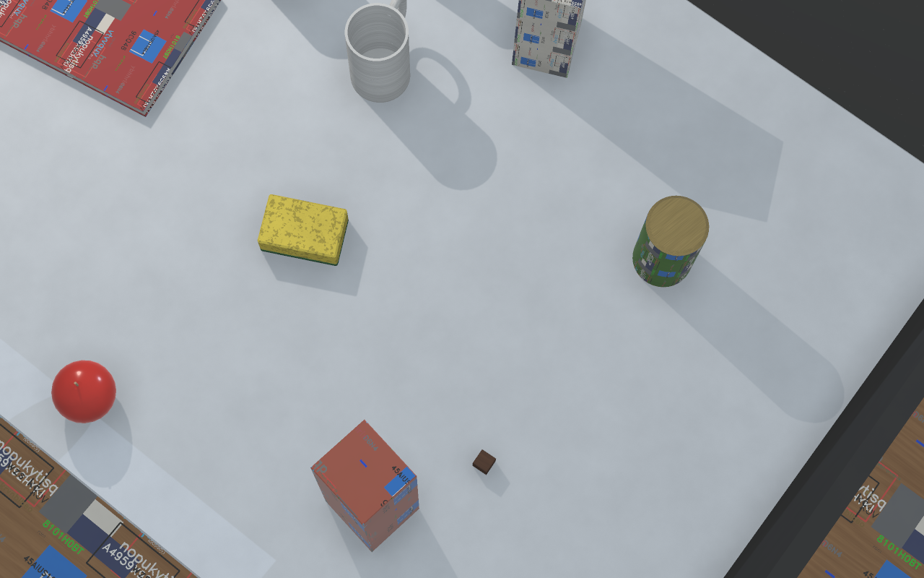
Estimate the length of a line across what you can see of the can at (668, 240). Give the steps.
Physical size ≈ 6.3 cm
Edge pixels: (643, 227), (697, 255)
Size in pixels = √((697 - 643)² + (255 - 227)²) = 61 px
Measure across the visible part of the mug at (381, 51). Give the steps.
Physical size ≈ 6.6 cm
Edge pixels: (347, 53), (408, 50)
Size in pixels = √((408 - 347)² + (53 - 50)²) = 61 px
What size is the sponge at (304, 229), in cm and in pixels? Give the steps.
Physical size ≈ 9.2 cm
Edge pixels: (262, 221), (344, 238)
Size in pixels = √((344 - 262)² + (238 - 221)²) = 84 px
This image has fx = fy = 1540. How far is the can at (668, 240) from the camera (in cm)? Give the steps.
Distance = focal length · physical size / size in pixels = 1540 · 6.3 / 61 = 159.0 cm
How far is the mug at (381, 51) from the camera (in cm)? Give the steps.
Distance = focal length · physical size / size in pixels = 1540 · 6.6 / 61 = 166.6 cm
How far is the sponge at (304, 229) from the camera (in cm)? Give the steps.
Distance = focal length · physical size / size in pixels = 1540 · 9.2 / 84 = 168.7 cm
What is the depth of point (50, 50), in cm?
176.0
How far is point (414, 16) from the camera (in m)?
1.80
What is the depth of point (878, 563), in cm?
222.6
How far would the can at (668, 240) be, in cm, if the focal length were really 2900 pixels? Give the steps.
Distance = focal length · physical size / size in pixels = 2900 · 6.3 / 61 = 299.5 cm
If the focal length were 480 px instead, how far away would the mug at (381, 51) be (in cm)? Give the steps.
Distance = focal length · physical size / size in pixels = 480 · 6.6 / 61 = 51.9 cm
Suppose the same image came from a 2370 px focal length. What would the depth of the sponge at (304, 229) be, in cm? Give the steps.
Distance = focal length · physical size / size in pixels = 2370 · 9.2 / 84 = 259.6 cm
